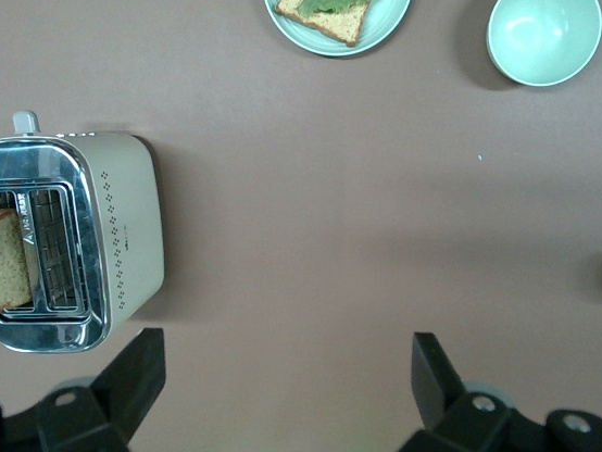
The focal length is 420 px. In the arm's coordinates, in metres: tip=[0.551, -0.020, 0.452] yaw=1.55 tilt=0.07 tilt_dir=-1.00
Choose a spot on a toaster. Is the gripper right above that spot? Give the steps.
Toaster: at (80, 190)
Where the gripper would land: (327, 198)
Error right in the picture ≈ -0.257 m
Error up in the picture ≈ 0.036 m
Picture right, in the arm's axes = (cos(yaw), sin(yaw)) = (cos(1.55), sin(1.55)) = (0.021, 1.000)
Picture up, in the arm's axes = (-sin(yaw), cos(yaw)) = (-1.000, 0.021)
Move = error right * picture right + error up * picture up = -0.257 * (0.021, 1.000) + 0.036 * (-1.000, 0.021) = (-0.041, -0.256) m
Goal = tip + move = (0.551, -0.020) + (-0.041, -0.256) = (0.510, -0.276) m
Length of the move = sqrt((-0.041)^2 + (-0.256)^2) = 0.259 m
Lined up (within 0.02 m)? 0.259 >= 0.02, so no
